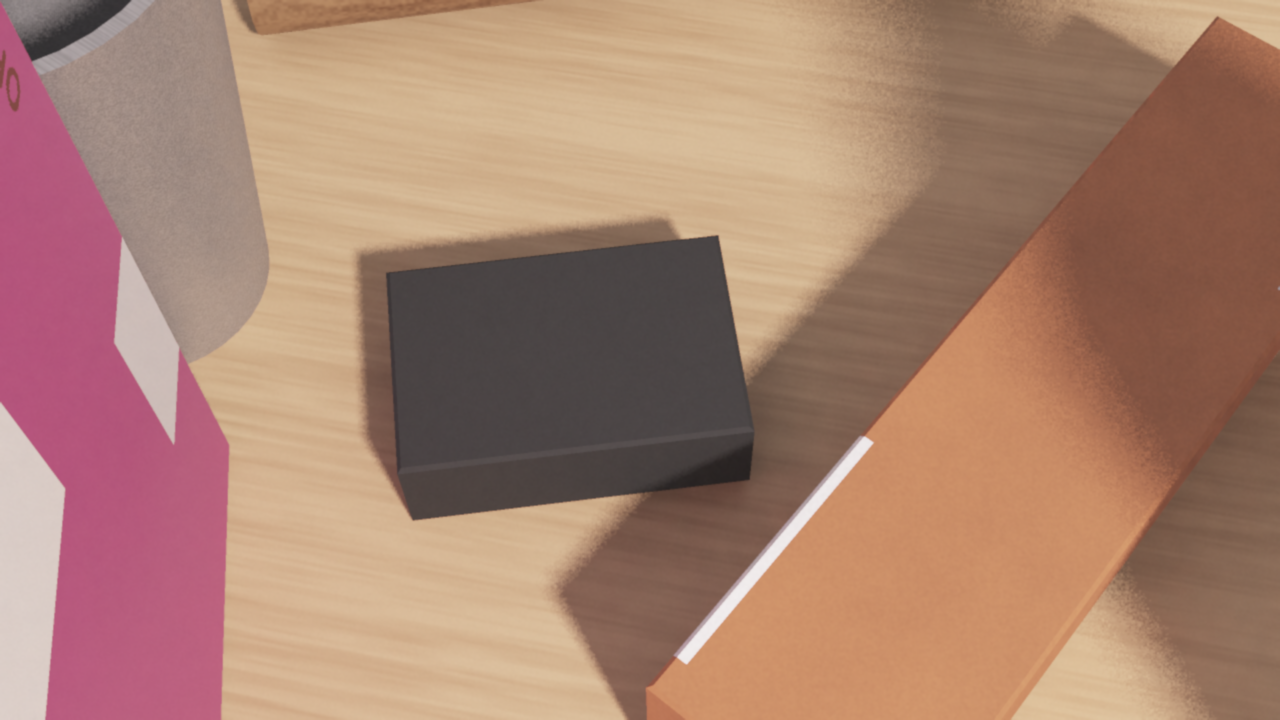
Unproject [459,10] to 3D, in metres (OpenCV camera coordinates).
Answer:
(-0.040, -0.078, 0.359)

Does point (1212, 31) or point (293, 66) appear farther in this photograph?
point (293, 66)

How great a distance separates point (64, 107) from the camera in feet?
0.78

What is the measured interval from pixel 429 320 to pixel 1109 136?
15.2 centimetres

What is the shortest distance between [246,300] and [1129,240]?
16.8 centimetres

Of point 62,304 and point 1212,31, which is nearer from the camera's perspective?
point 62,304

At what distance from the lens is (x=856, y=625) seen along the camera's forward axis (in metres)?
0.25

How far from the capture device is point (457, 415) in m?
0.29

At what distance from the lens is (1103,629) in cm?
28.9

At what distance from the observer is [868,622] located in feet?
0.82

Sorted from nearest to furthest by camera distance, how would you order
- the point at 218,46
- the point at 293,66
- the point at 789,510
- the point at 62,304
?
1. the point at 62,304
2. the point at 218,46
3. the point at 789,510
4. the point at 293,66

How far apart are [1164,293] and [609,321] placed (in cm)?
9.9

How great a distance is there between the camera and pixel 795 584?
0.832 ft

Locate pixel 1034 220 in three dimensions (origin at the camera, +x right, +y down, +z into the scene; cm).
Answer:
(8.2, -2.9, 33.4)

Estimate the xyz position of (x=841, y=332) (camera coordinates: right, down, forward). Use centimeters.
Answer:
(4.0, -0.5, 32.1)

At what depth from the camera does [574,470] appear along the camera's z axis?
291mm

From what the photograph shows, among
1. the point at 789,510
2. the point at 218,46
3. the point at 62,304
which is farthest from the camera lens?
the point at 789,510

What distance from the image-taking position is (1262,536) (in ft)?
0.97

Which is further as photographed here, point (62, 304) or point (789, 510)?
point (789, 510)

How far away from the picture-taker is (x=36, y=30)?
11.78 inches

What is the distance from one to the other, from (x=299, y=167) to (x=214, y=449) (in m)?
0.07

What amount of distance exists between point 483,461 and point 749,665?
65 millimetres

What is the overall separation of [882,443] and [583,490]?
0.06m
